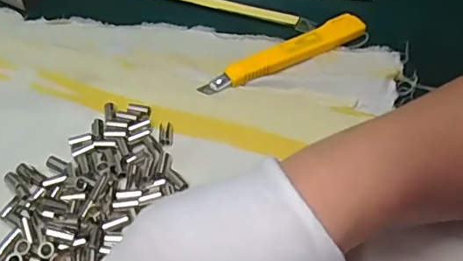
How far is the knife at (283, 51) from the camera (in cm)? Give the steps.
Edges: (199, 92), (362, 21)
Real size across the line of sight ≈ 12.7 cm
Size in pixels = sqrt((362 - 199)^2 + (92 - 21)^2) = 178 px
Focal length ≈ 520 px
Distance from the camera = focal length * real size / size in pixels = 520 * 12.7 / 178 = 37.1 cm
